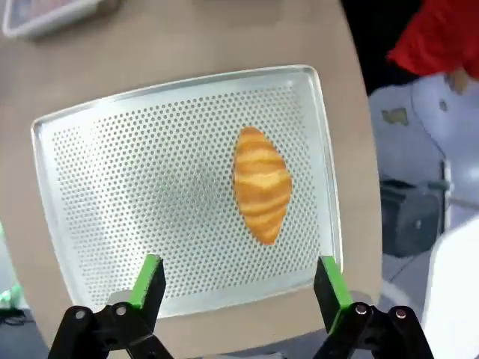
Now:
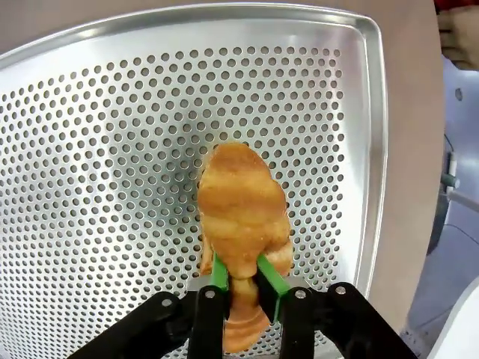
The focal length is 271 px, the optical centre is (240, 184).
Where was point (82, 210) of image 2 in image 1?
[179, 169]
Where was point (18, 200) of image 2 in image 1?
[139, 166]
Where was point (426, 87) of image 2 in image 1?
[352, 96]
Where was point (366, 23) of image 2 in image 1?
[309, 69]
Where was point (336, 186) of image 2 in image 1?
[306, 152]
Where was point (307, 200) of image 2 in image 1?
[291, 159]
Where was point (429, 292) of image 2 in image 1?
hidden
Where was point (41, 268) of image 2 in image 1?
[147, 208]
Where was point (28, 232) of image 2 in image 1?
[142, 185]
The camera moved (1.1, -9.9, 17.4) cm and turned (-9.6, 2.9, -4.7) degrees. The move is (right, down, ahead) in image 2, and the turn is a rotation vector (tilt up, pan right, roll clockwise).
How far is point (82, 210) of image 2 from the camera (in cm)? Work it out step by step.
Match in image 1: (179, 169)
Lens distortion: too large to triangulate
Depth by eye ≈ 15.3 cm
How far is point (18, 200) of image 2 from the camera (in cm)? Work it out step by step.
Match in image 1: (139, 166)
Lens distortion: too large to triangulate
Depth by eye ≈ 14.0 cm
